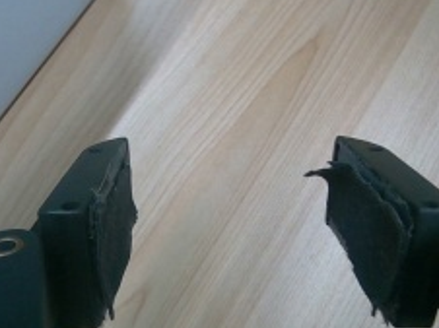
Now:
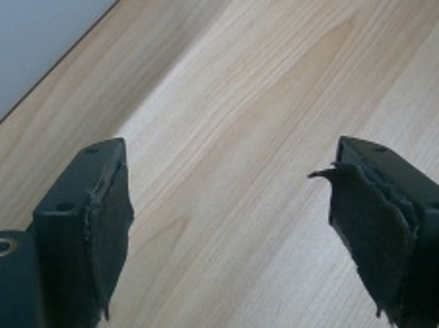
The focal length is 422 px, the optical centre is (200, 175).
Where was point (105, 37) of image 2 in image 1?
[44, 93]
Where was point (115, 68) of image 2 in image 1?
[56, 127]
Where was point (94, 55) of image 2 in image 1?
[32, 114]
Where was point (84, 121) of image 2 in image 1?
[26, 191]
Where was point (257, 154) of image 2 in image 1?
[219, 207]
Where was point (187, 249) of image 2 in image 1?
[148, 325]
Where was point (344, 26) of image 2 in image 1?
[309, 47]
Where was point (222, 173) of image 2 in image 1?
[182, 234]
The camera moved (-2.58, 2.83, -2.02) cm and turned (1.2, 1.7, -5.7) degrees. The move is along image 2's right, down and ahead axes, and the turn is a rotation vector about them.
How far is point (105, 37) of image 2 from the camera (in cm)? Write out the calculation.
Match in image 1: (44, 93)
Lens distortion: small
Corrected for the turn = (44, 93) rotated by (-1.2, -1.7, 5.7) degrees = (39, 85)
Disparity in x = 39 − 105 = -66 px
Pixels from centre = 39 − 200 = -161 px
Depth = (focal length × move right − pixels from centre × move ahead) ÷ disparity = (422 × (-2.58) − (-161) × (-2.02)) ÷ (-66) = (-1088.76 − 325.22) ÷ (-66) = -1413.98 ÷ (-66) = 21.4 cm
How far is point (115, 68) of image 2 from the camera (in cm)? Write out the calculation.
Match in image 1: (56, 127)
Lens distortion: small
Corrected for the turn = (56, 127) rotated by (-1.2, -1.7, 5.7) degrees = (47, 121)
Disparity in x = 47 − 115 = -68 px
Pixels from centre = 47 − 200 = -153 px
Depth = (focal length × move right − pixels from centre × move ahead) ÷ disparity = (422 × (-2.58) − (-153) × (-2.02)) ÷ (-68) = (-1088.76 − 309.06) ÷ (-68) = -1397.82 ÷ (-68) = 20.6 cm
